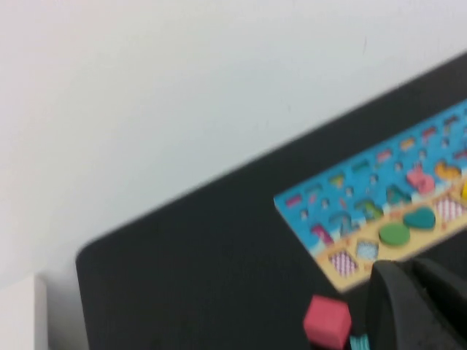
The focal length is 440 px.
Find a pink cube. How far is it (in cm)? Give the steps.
Pixel: (327, 321)
Edge pixels: (305, 315), (349, 330)
Size in the image = sqrt((349 - 305)^2 + (330 - 315)^2) = 46 px
Physical size ≈ 4.5 cm
Distance = focal length * physical size / size in the image = 440 * 4.5 / 46 = 43.0 cm
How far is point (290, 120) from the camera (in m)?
0.679
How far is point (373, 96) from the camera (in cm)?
72.5
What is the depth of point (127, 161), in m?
0.601
